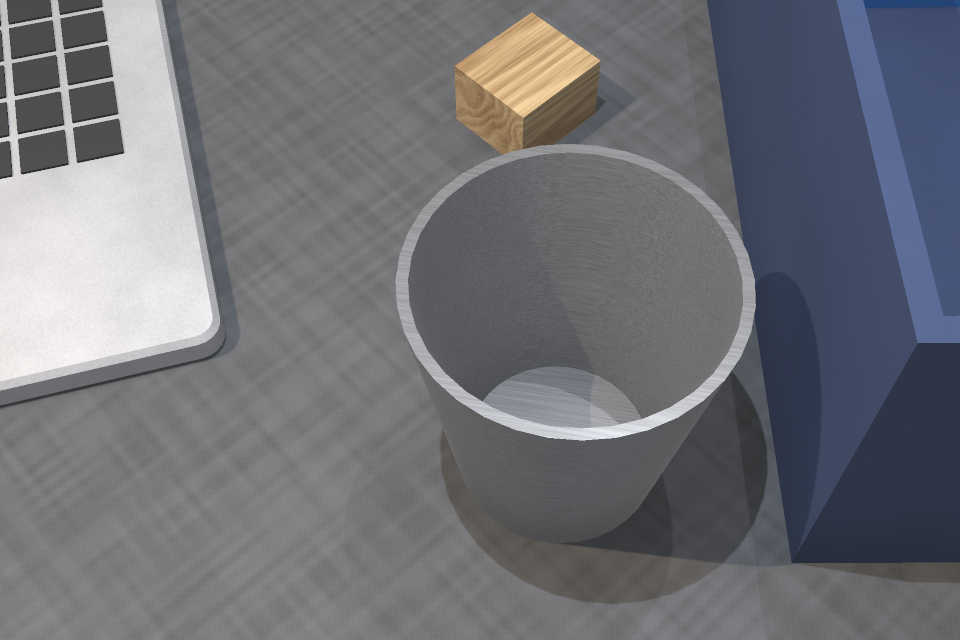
Comparing the point at (x=360, y=73) with the point at (x=885, y=251), the nearer to the camera is the point at (x=885, y=251).
In this image, the depth of the block @ (x=526, y=87) is roughly 405mm.
The camera sees the cup @ (x=571, y=328) at a depth of 357mm.
Judging by eye, the point at (x=97, y=636) is 330mm from the camera.
The photo places the point at (x=283, y=403) at a depth of 370mm.
The camera is separated from the point at (x=59, y=362) by 364mm.
The distance separating the block @ (x=526, y=87) and the cup @ (x=571, y=328) is roughly 96mm.
